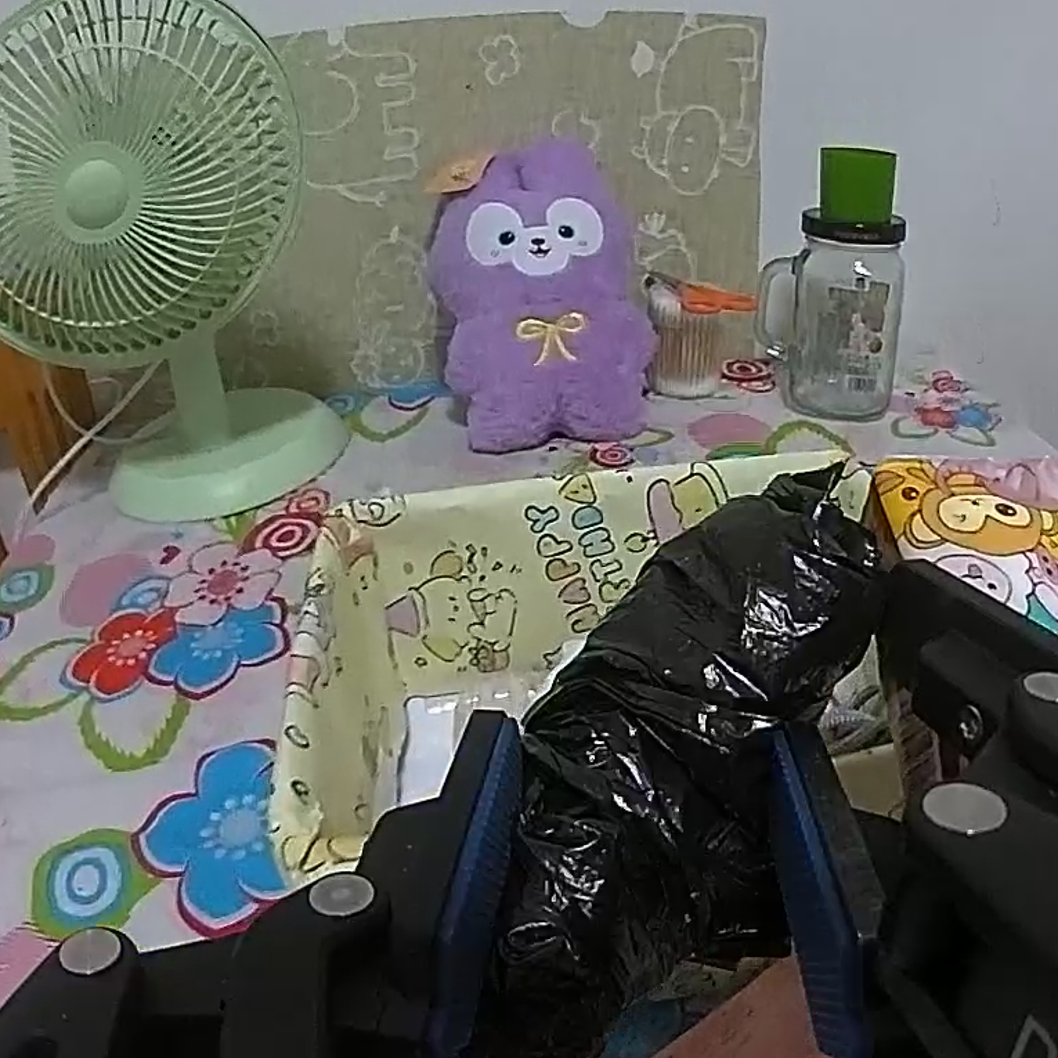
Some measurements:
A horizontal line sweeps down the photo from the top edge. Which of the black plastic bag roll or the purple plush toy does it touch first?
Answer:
the purple plush toy
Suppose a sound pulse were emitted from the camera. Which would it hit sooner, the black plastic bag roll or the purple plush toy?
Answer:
the black plastic bag roll
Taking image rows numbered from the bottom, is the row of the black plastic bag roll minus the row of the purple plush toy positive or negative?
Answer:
negative
